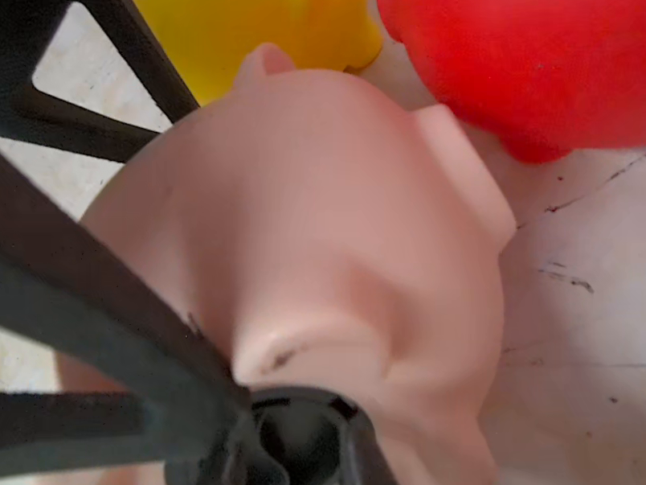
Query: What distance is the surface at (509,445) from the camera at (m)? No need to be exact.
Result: About 0.16m from the camera.
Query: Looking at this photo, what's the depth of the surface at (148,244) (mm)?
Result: Estimated at 107mm.
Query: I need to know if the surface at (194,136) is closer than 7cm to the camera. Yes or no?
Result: No
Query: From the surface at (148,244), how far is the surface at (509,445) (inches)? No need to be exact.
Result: Somewhere around 4in.
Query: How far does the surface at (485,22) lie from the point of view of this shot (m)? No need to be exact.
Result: The camera is 0.13m from the surface at (485,22).
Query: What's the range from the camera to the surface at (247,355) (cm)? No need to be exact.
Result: It's roughly 9cm from the lens.
